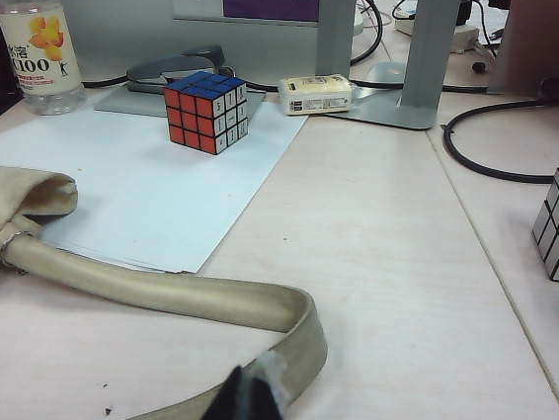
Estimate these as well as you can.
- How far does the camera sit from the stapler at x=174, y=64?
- Approx. 53.1 centimeters
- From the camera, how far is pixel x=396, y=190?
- Approx. 38.6 centimeters
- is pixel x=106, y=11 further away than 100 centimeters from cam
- No
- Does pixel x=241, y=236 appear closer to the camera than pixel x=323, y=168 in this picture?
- Yes
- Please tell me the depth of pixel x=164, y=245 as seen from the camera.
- Approx. 32.5 centimeters
